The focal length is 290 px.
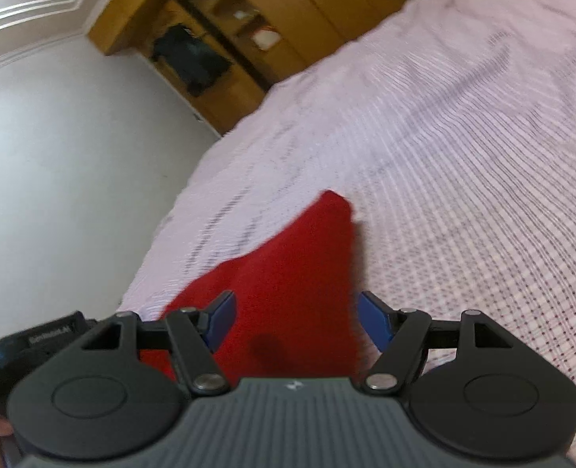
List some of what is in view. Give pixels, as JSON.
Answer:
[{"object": "red knit", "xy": [292, 283]}]

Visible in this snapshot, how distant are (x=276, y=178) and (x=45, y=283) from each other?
173.7 centimetres

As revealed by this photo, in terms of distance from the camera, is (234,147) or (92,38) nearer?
(234,147)

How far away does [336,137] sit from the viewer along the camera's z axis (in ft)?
1.645

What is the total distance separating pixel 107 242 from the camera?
6.196ft

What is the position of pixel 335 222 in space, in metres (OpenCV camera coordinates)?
(0.042, -0.010, 0.262)

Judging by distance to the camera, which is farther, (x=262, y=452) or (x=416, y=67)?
(x=416, y=67)

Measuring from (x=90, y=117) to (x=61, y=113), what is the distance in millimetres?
295

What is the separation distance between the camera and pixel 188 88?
2.827 m

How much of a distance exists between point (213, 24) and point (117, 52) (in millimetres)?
1179

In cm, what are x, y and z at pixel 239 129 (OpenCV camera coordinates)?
(-23.5, -50.6, 136.1)

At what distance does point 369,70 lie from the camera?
65.3cm

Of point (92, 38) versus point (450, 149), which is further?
point (92, 38)

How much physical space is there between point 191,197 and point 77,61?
101.01 inches

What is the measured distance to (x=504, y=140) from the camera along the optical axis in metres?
0.232

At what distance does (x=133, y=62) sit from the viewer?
2.708 m

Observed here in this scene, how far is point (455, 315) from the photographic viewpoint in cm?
17.3
